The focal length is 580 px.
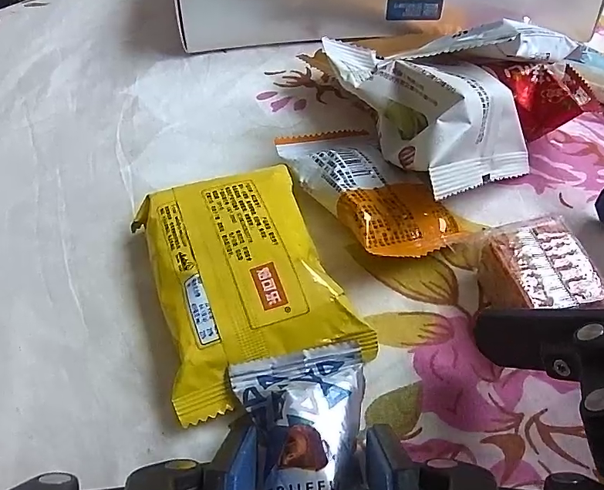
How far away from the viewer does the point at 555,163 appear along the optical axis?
24.1cm

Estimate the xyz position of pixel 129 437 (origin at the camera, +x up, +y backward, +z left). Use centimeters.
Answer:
(-5.8, -16.4, 5.3)

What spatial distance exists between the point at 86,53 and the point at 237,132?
0.12m

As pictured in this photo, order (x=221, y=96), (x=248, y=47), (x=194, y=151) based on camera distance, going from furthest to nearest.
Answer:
(x=248, y=47) → (x=221, y=96) → (x=194, y=151)

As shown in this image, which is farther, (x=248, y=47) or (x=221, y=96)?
(x=248, y=47)

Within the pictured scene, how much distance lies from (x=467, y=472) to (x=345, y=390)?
0.06m

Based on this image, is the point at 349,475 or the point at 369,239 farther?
the point at 369,239

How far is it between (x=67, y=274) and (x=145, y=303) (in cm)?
3.6

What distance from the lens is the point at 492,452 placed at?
0.524 feet

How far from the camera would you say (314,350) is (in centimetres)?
16.7

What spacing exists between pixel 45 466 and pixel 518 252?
0.555ft

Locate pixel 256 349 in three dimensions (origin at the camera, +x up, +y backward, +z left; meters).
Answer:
(-0.031, -0.168, 0.014)

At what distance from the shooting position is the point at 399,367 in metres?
0.18

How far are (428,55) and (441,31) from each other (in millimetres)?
103

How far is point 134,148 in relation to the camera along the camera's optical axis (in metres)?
0.25

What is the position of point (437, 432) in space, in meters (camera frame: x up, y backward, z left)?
(-0.057, -0.165, -0.041)

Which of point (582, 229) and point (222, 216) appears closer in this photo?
point (222, 216)

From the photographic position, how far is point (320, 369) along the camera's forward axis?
0.16 m

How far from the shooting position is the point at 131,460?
0.16 meters

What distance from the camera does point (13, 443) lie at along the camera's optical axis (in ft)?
0.53

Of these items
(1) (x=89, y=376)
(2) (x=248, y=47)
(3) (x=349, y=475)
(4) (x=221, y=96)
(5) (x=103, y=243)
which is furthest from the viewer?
(2) (x=248, y=47)

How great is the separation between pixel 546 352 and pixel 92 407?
0.14 meters

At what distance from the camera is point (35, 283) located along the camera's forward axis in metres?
0.20
